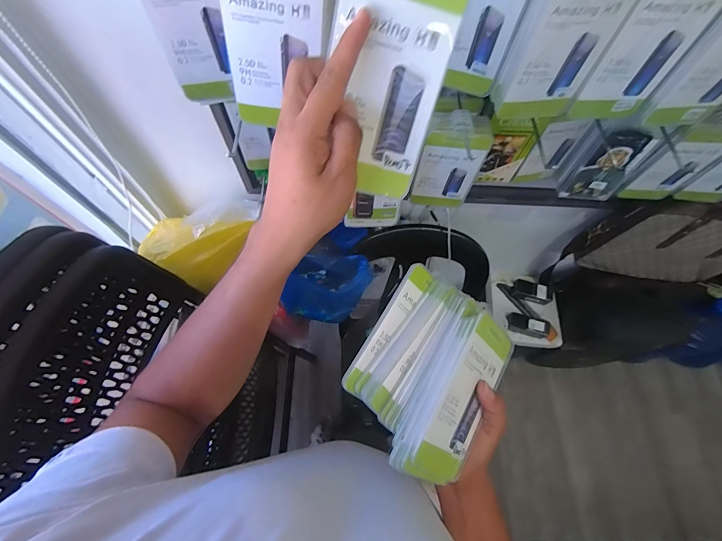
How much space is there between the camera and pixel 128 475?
253mm

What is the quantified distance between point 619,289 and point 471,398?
99.4 cm

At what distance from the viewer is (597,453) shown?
1.337 m

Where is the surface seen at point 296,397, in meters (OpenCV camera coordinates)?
(-0.255, 0.507, 1.387)

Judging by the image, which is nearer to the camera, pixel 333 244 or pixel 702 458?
pixel 333 244

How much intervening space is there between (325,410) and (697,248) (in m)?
1.237

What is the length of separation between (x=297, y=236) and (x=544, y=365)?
4.562 feet

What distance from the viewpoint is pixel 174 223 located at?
2.407ft

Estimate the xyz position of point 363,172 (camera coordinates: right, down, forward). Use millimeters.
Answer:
(2, -84, 299)

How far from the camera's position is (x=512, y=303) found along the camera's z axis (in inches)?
47.33

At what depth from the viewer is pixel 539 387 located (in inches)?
55.51

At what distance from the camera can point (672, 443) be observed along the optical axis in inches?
53.00

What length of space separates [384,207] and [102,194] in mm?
677

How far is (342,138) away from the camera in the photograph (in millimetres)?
257

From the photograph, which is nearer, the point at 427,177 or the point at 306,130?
the point at 306,130

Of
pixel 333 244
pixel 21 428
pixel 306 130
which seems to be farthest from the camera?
pixel 333 244

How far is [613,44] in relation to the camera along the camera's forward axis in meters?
0.356

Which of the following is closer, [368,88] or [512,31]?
[368,88]

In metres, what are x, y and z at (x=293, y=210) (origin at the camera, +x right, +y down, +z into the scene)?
(-0.052, -0.046, 0.270)

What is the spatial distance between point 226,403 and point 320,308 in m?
0.421

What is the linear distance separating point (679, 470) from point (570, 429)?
40.9 centimetres

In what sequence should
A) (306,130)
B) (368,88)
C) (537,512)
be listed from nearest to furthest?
(306,130) → (368,88) → (537,512)

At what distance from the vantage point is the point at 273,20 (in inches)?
12.08
